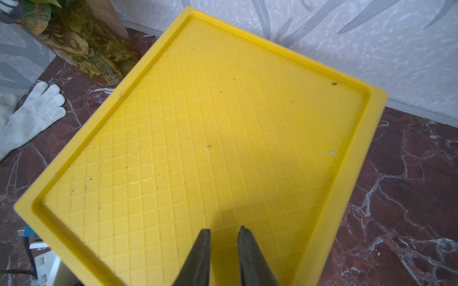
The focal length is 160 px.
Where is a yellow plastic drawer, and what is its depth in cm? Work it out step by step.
Location: (226, 139)
Endpoints: (85, 124), (336, 230)
Size in the image = √((336 - 85)² + (230 - 124)²) = 272 px
Actual size ≈ 18.8 cm
Depth = focal length × actual size / size in the image = 160 × 18.8 / 272 = 11.1 cm
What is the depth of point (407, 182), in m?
0.305
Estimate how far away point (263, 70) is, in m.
0.134
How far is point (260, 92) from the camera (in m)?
0.129
